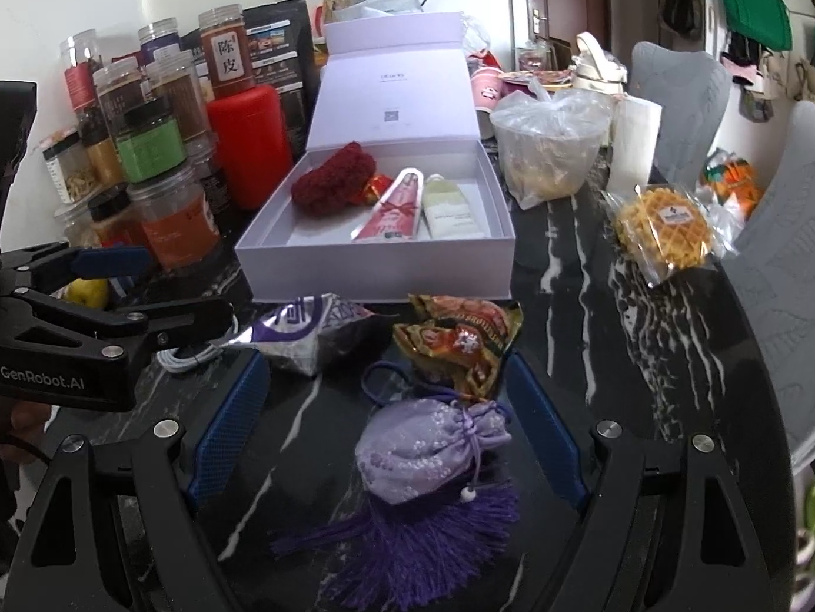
Suppose the camera faces due south. Is the red snack packet at (461,337) on the west or east side of the silver-purple pouch at (308,331)?
west
Excluding the object nearer the left edge of the view, which one remains, the silver-purple pouch at (308,331) or the red snack packet at (461,337)?
the red snack packet
To crop this photo so the waffle pack at (664,222) is cut out but the pink tube at (393,214) stays in, which side should be trimmed: right or left?
right
Which direction should the red snack packet at (461,337) be pushed, toward the camera or away from the camera, so it ends up the same distance from the lens as the pale green tube at (449,211)?
away from the camera
What sign is the waffle pack at (664,222)'s horizontal offset from centre if leftward counts as positive, positive or negative?
negative
